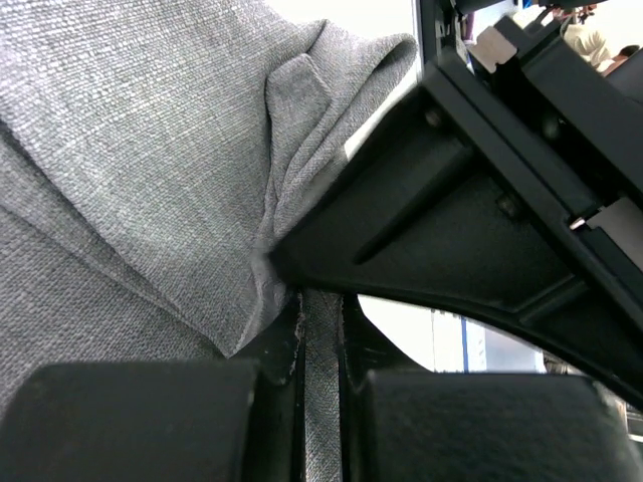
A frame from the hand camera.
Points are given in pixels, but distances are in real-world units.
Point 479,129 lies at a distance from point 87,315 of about 107 mm.
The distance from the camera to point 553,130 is 94 mm.
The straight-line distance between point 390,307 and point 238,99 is 145 mm.
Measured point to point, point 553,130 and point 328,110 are 75 mm apart.
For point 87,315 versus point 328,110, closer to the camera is point 87,315.
